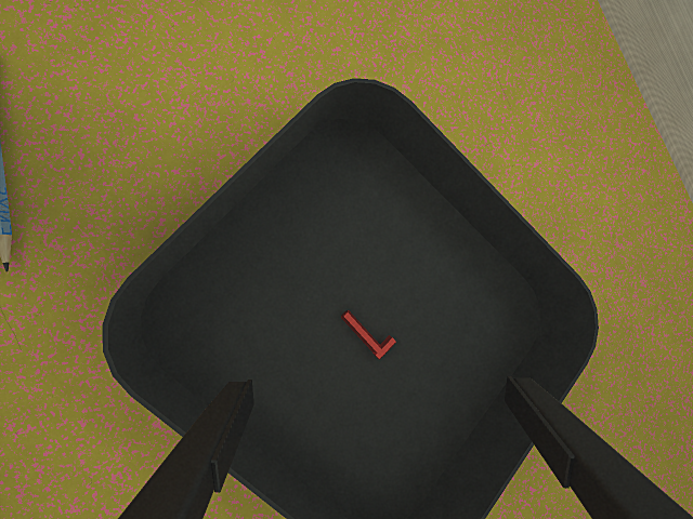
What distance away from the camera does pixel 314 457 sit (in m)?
0.223

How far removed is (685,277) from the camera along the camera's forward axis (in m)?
0.302

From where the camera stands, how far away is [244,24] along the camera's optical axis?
0.762ft

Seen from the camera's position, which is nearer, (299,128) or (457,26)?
(299,128)

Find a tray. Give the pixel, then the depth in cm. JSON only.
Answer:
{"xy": [383, 260], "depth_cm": 24.0}

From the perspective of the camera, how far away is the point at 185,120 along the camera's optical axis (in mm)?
221

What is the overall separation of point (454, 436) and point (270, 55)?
0.279m

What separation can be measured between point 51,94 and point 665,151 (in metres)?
0.446

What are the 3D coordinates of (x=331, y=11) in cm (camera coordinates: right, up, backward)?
(-1.0, 16.8, -24.6)

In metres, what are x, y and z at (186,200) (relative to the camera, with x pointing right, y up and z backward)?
(-0.096, 0.035, -0.218)

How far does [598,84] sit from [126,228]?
36.3cm

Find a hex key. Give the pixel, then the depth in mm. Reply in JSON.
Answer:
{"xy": [367, 336], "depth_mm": 229}

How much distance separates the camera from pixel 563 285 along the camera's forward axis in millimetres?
235

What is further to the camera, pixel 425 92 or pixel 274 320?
pixel 425 92

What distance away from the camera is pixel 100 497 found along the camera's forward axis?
0.199 metres

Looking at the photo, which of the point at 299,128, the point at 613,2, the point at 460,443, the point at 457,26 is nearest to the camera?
the point at 299,128

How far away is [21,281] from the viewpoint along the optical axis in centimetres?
19.7

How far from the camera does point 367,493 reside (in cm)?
22.9

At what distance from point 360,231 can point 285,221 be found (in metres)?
0.049
